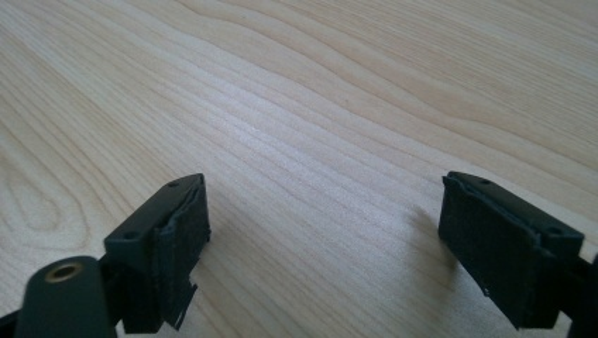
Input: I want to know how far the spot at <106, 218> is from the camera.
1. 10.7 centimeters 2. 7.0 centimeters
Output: 1
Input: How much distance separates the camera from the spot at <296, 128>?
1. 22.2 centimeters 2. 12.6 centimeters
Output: 2
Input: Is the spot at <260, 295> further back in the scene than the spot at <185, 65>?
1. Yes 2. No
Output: 2
